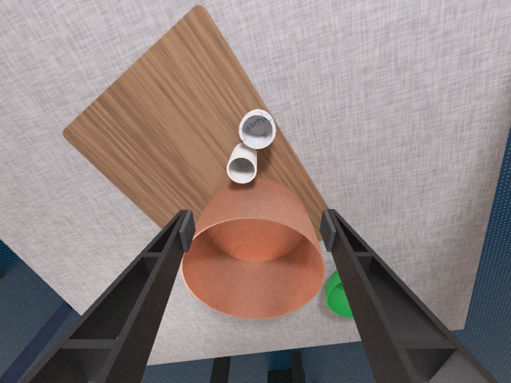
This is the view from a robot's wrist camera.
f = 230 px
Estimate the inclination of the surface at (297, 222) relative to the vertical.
about 1 degree

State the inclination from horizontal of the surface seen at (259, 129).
about 1 degree

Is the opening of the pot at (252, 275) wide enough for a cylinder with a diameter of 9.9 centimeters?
yes

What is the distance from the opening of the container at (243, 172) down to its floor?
about 5.4 centimeters

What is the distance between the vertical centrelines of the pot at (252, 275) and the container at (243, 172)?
about 14.1 centimeters

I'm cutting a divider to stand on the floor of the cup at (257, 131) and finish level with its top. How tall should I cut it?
about 4.2 centimeters

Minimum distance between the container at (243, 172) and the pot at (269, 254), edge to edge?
about 1.7 centimeters

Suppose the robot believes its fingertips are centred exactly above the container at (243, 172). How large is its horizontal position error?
about 7.1 centimeters

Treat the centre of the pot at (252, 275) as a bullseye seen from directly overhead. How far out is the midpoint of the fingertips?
about 20.5 centimeters

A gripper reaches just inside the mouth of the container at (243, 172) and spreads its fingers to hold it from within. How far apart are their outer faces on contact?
about 3.7 centimeters

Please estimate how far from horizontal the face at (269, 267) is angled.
about 83 degrees

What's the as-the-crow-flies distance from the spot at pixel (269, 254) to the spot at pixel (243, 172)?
about 20.2 centimeters

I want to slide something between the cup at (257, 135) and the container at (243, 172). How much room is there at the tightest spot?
about 0.9 centimeters

